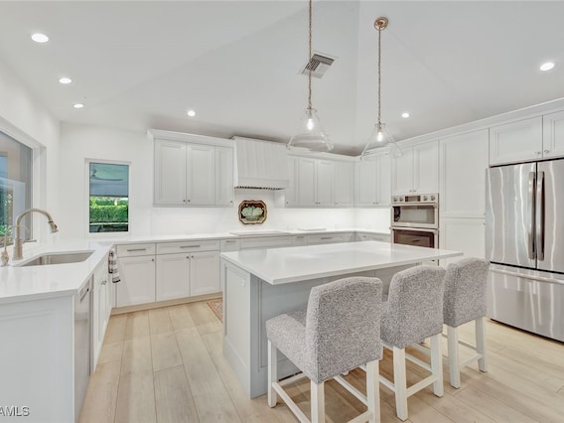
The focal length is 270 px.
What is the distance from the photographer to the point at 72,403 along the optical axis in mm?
1430

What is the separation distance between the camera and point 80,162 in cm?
369

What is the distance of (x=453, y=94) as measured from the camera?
125 inches

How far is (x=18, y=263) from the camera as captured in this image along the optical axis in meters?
2.02

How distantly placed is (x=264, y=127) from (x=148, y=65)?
6.53ft

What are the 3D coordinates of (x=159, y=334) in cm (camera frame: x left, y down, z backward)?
(132, 131, -289)

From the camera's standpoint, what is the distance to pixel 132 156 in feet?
13.2

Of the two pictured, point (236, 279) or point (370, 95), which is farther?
point (370, 95)

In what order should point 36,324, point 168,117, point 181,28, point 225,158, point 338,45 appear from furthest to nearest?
point 225,158 → point 168,117 → point 338,45 → point 181,28 → point 36,324

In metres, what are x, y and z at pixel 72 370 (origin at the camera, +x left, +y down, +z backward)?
(1.12, 0.85, -1.43)

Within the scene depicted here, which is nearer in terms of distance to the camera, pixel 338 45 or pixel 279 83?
pixel 338 45

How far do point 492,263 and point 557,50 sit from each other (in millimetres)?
2203

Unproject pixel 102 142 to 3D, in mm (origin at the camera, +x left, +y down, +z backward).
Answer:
(2555, -982, -3819)

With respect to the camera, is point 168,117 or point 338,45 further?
point 168,117

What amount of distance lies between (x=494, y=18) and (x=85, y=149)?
4699mm

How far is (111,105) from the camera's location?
3165mm

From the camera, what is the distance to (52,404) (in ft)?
4.58

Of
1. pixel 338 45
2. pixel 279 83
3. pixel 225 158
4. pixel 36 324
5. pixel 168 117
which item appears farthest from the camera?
pixel 225 158

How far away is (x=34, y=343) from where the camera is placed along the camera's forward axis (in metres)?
1.37

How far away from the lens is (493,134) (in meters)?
3.29

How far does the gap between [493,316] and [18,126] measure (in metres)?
5.26

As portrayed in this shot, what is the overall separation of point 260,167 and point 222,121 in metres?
0.97

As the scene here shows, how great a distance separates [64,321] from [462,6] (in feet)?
11.0
